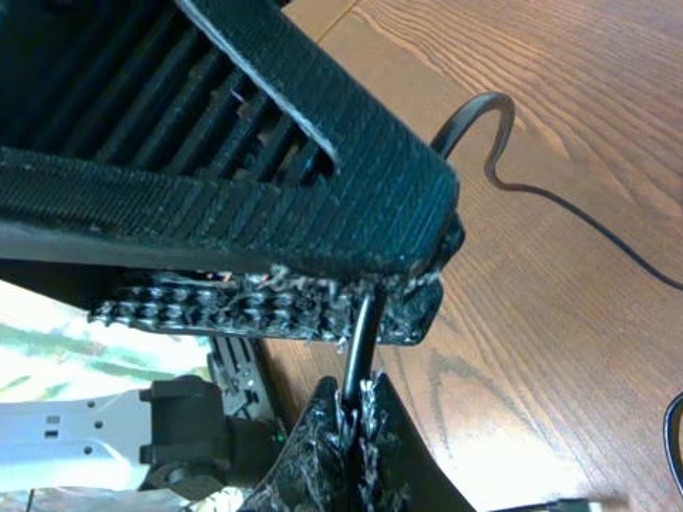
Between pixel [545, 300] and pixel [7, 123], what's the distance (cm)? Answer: 39.9
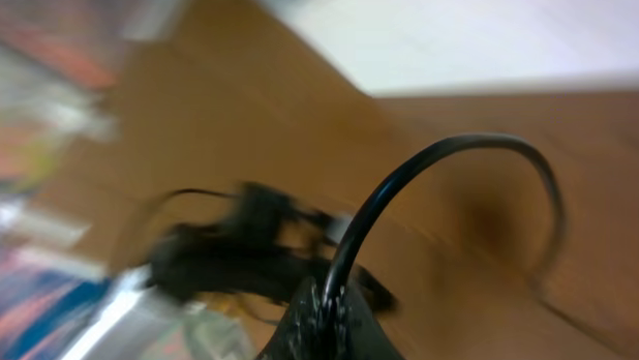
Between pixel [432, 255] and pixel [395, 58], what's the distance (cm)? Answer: 49.3
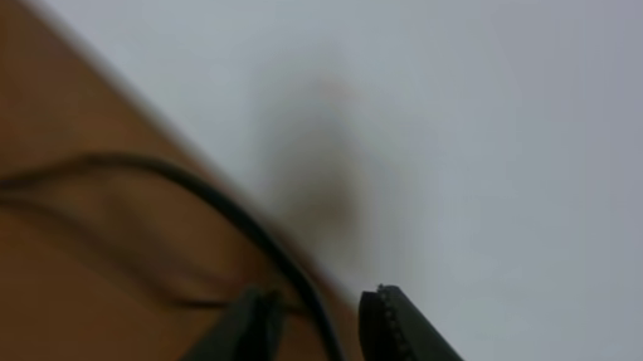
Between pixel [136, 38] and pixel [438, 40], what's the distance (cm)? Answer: 24.7
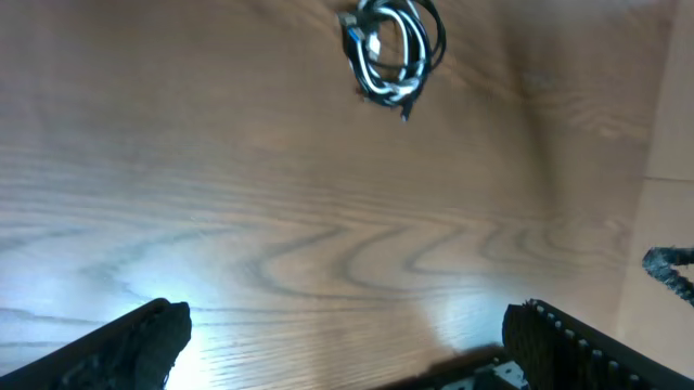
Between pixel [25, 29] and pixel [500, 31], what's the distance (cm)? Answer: 48.3
